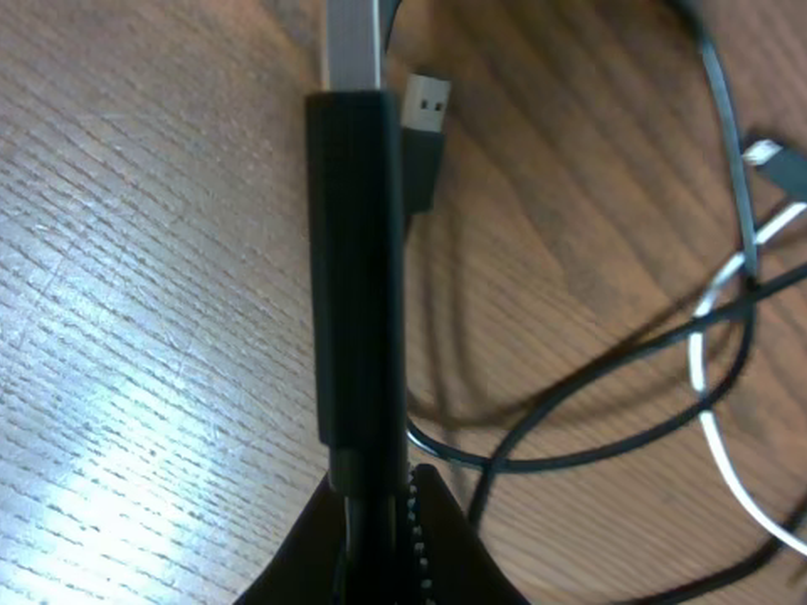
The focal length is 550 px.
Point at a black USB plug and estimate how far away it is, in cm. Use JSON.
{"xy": [426, 89], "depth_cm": 14.1}
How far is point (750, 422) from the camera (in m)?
0.199
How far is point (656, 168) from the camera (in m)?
0.162
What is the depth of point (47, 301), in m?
0.139
